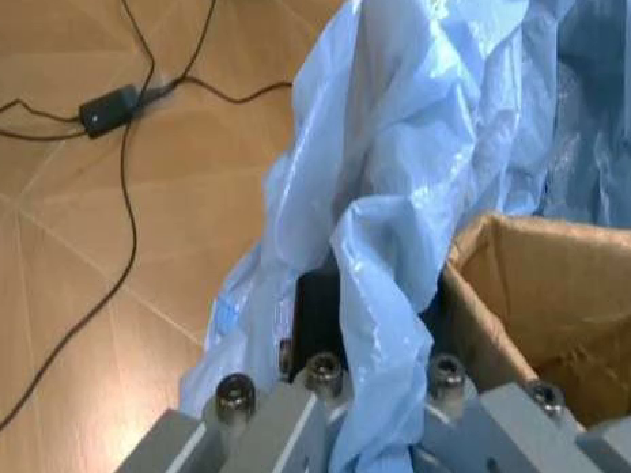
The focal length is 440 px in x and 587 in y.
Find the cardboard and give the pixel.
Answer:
(599, 314)

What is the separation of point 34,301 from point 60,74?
0.395 meters

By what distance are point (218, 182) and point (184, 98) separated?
18.4 cm

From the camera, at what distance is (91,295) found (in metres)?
0.852

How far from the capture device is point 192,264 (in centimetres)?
94.2

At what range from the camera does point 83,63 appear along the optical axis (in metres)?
1.010

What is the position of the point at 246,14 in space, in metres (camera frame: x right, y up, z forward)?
(-0.186, 0.455, 1.228)

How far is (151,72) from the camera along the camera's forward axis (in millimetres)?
1062

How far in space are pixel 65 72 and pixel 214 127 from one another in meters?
0.327

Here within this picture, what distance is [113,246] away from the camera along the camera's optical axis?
0.897 metres

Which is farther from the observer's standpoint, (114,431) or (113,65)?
(113,65)

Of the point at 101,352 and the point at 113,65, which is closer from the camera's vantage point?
the point at 101,352

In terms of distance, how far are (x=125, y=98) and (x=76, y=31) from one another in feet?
0.610

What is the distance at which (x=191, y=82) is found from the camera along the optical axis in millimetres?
1093

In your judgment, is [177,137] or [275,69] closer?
[177,137]

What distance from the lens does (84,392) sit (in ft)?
2.604

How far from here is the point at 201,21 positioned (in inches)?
45.94

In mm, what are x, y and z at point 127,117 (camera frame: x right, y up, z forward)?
(-413, 195, 983)
